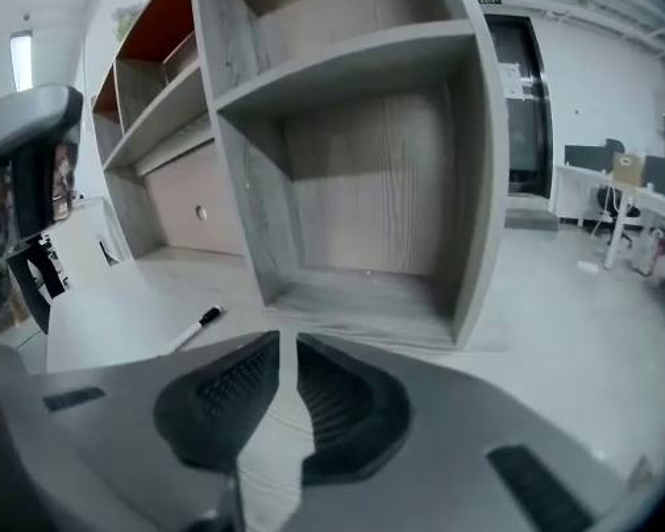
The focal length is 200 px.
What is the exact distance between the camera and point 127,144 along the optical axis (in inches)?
9.48

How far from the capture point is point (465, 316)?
0.184 meters

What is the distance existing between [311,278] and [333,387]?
257 mm

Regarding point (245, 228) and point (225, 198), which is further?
point (225, 198)

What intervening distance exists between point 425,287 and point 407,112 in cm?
23.6

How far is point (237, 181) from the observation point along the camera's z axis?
0.654 feet

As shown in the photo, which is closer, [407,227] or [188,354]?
[188,354]

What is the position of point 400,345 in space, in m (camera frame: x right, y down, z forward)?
(0.073, 0.084, 0.206)

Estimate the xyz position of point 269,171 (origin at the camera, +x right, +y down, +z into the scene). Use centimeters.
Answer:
(-8.7, -13.3, 25.0)

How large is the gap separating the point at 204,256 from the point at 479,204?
56.3 cm

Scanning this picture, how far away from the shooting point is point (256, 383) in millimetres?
92

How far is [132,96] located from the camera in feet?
0.635

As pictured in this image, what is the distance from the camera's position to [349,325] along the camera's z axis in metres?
0.239

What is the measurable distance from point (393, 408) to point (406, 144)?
0.271 m

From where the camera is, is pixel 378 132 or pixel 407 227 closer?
pixel 378 132

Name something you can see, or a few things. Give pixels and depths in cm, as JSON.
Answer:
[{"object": "marker", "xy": [195, 328], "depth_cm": 22.9}, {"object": "small round knob", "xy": [200, 213], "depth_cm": 43.2}]

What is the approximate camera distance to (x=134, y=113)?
215 mm

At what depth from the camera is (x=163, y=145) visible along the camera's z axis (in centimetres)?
33.4
